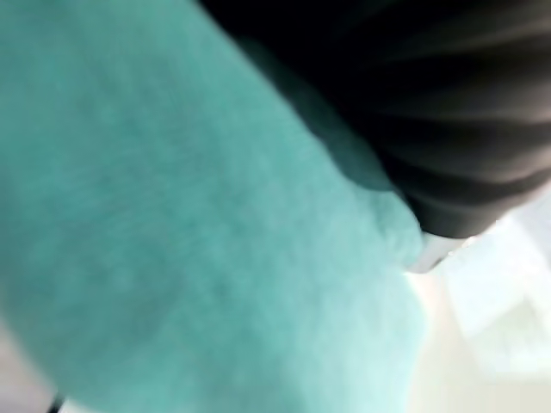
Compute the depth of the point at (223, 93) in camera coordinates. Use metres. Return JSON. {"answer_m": 0.058}
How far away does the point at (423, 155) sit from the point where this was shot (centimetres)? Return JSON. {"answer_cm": 6.7}
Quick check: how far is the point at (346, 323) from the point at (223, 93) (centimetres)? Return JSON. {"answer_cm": 6.1}
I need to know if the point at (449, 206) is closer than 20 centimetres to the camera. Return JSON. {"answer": true}
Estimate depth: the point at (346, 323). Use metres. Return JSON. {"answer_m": 0.063}
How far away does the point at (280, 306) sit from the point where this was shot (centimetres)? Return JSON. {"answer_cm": 5.7}
